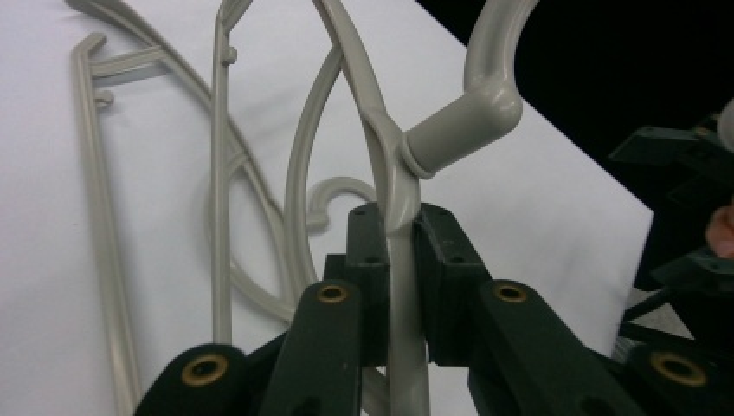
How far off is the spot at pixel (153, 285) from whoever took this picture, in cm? The depth is 20.4 centimetres.
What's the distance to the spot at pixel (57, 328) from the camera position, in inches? I'd say 7.0 inches.
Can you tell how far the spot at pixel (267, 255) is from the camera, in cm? Somewhere near 24.0 centimetres.
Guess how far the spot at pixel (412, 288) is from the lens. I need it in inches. 3.3 inches.
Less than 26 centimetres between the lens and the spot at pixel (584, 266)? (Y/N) N
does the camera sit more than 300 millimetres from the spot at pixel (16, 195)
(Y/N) N
